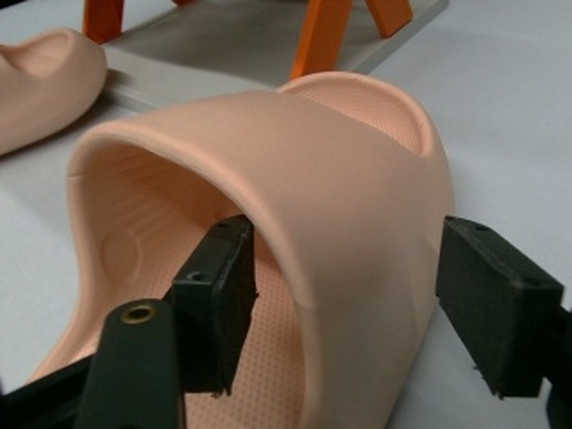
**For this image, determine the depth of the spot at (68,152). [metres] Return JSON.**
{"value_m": 0.257}

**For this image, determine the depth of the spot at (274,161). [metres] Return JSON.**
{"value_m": 0.090}

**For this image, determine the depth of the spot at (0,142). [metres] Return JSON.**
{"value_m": 0.253}

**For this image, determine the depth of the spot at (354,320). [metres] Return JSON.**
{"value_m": 0.088}

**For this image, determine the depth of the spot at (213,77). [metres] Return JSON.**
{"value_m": 0.278}

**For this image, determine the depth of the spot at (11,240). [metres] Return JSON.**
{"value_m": 0.205}

